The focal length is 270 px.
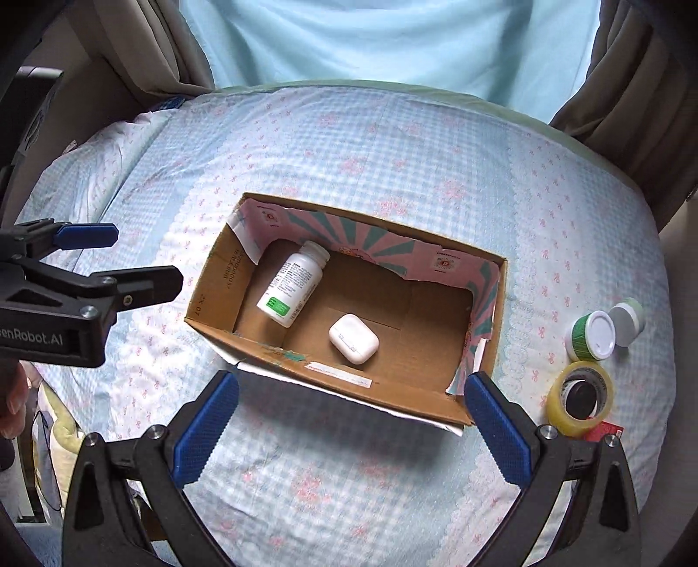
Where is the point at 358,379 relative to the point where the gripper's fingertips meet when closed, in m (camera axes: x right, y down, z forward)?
(0.009, 0.045, 0.127)

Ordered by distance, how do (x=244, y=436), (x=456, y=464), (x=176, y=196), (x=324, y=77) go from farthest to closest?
(x=324, y=77), (x=176, y=196), (x=244, y=436), (x=456, y=464)

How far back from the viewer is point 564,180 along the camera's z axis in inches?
14.02

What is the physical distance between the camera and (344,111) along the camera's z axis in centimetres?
46.2

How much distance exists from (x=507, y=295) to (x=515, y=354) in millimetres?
80

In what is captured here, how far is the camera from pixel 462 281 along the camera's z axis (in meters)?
0.299

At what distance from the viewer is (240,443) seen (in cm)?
29.6

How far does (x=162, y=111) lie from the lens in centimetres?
56.3

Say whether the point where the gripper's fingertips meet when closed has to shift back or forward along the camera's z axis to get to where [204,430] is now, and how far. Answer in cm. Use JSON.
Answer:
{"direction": "back", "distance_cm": 5.3}

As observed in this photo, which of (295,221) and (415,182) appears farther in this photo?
(415,182)

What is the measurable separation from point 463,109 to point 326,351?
550 mm

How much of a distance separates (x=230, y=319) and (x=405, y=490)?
0.311 meters

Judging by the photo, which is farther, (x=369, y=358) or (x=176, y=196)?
(x=176, y=196)

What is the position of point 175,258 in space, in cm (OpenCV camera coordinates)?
(-30.7, -6.8, 39.9)

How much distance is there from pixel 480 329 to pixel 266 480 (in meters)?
0.317

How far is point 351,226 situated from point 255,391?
9.29 inches

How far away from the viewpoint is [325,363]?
0.302 metres

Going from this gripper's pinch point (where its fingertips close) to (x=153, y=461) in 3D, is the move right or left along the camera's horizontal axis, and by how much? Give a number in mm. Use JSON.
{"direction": "left", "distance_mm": 58}

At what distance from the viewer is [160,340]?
35.4 centimetres

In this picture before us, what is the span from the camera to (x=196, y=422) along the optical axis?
7.2cm

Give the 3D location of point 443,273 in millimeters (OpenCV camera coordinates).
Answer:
(110, -27, 297)

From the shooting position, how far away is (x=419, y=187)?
38.1 centimetres

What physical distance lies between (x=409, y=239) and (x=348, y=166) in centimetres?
22.9

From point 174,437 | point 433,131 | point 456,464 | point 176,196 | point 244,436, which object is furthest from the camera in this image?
point 176,196

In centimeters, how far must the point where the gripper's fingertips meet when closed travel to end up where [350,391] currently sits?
9.8

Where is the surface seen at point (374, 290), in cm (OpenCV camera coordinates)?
(3.3, -0.8, 33.8)

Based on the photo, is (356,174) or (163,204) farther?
(163,204)
